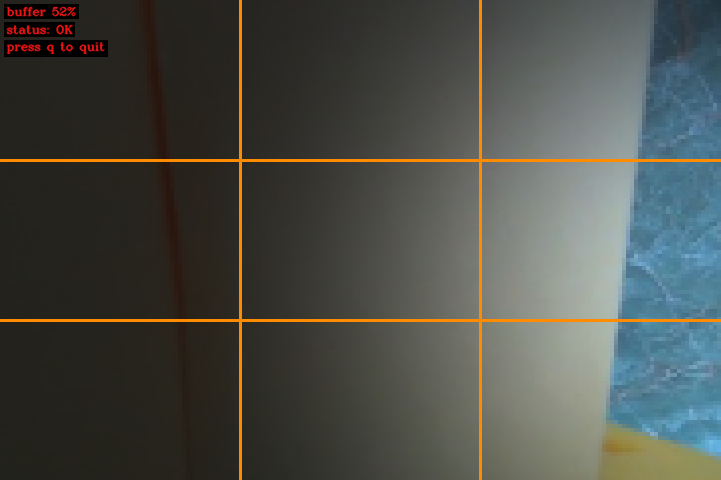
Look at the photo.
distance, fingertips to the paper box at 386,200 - 52 mm
